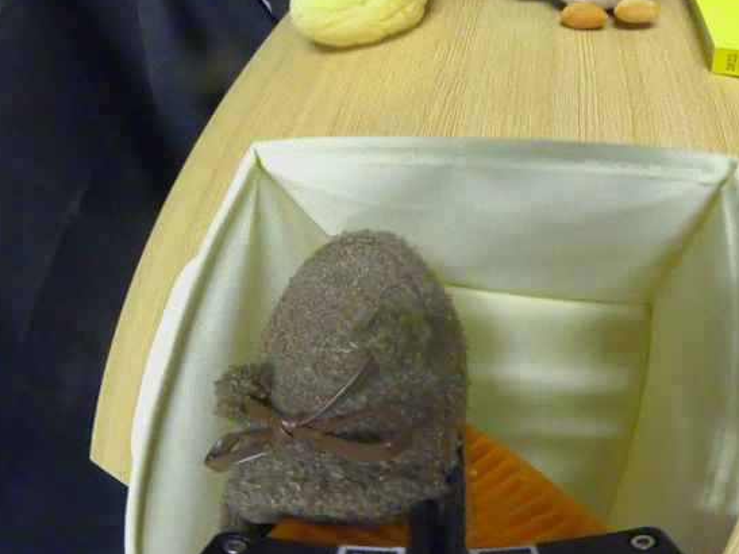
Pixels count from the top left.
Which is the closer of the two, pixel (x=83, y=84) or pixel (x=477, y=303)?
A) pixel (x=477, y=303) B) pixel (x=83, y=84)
A
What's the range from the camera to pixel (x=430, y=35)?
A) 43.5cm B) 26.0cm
A
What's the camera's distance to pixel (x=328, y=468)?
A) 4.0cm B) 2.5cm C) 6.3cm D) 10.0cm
D
